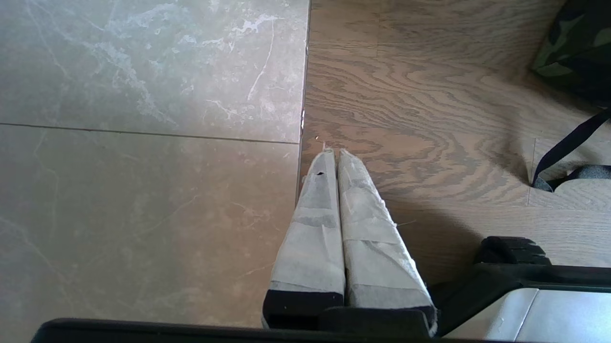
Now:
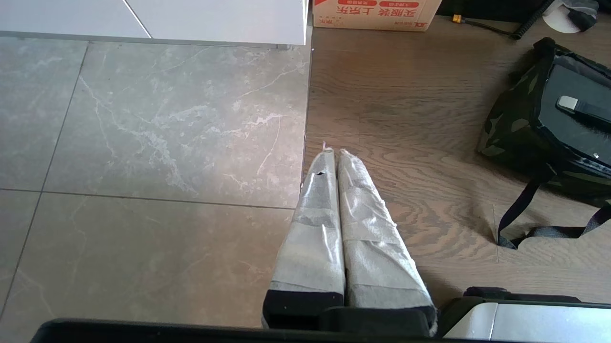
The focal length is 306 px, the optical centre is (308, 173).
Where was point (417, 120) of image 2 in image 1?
[457, 23]
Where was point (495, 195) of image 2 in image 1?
[541, 126]
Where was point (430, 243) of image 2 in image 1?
[453, 184]
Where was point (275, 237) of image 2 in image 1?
[273, 177]
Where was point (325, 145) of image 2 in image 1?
[333, 62]
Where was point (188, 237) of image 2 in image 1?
[172, 176]
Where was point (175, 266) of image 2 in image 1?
[162, 209]
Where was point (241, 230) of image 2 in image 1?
[232, 169]
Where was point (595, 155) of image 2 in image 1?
out of view
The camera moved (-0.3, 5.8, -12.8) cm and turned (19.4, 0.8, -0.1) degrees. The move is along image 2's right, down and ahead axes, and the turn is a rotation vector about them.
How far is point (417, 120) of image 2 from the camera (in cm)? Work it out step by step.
Match in image 1: (457, 23)
Lens distortion: small
Corrected for the turn = (457, 23) rotated by (-19.4, -0.8, 0.1) degrees = (438, 138)
Shift in x = 438 - 417 = 21 px
Pixels from centre = 438 - 308 = 130 px
Depth = (focal length * move right - pixels from centre * move ahead) / shift = (306 * (-0.3) - 130 * (-12.8)) / 21 = (-91.8 - (-1664)) / 21 = 1572.2 / 21 = 74.9 cm
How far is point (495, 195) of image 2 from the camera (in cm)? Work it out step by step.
Match in image 1: (541, 126)
Lens distortion: small
Corrected for the turn = (541, 126) rotated by (-19.4, -0.8, 0.1) degrees = (536, 231)
Shift in x = 536 - 495 = 41 px
Pixels from centre = 536 - 308 = 228 px
Depth = (focal length * move right - pixels from centre * move ahead) / shift = (306 * (-0.3) - 228 * (-12.8)) / 41 = (-91.8 - (-2918.4)) / 41 = 2826.6 / 41 = 68.9 cm
